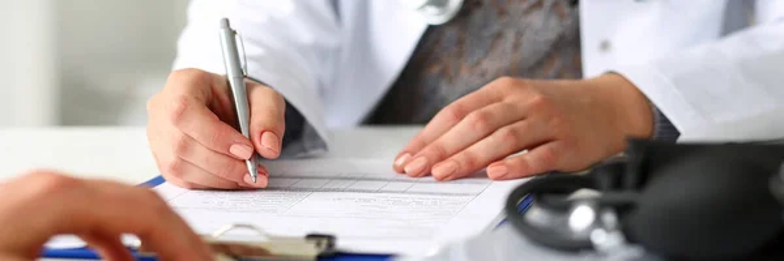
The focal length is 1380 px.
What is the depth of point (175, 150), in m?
1.059
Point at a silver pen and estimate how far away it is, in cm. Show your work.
Position in the image: (238, 88)
Opposite edges: (224, 18), (255, 182)
Apparent span = sqrt((255 - 224)^2 + (182 - 18)^2) = 167 px
Real span: about 13.1 cm
Distance from the camera = focal length * real span / apparent span = 1380 * 13.1 / 167 = 108.3 cm
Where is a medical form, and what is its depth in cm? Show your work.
Position in the image: (349, 206)
Opposite edges: (156, 188), (501, 209)
Apparent span = sqrt((501 - 156)^2 + (209 - 188)^2) = 346 px
Real span: about 24.5 cm
Distance from the camera = focal length * real span / apparent span = 1380 * 24.5 / 346 = 97.7 cm
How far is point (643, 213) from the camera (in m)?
0.768
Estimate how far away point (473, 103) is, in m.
1.128
